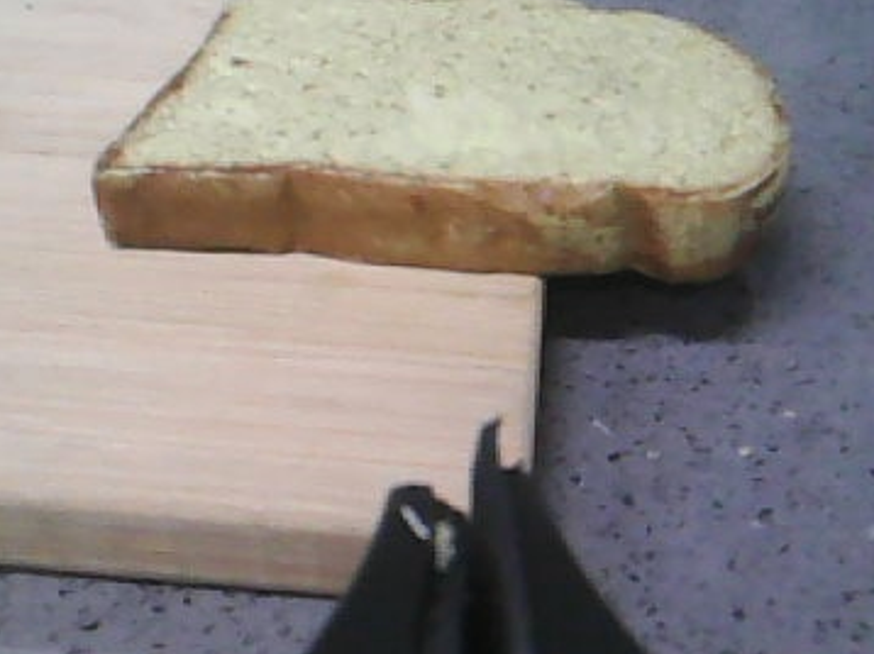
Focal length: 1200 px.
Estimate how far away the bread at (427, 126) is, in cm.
26.5
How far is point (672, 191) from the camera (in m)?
0.243
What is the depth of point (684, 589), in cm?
19.6
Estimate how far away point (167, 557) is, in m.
0.191
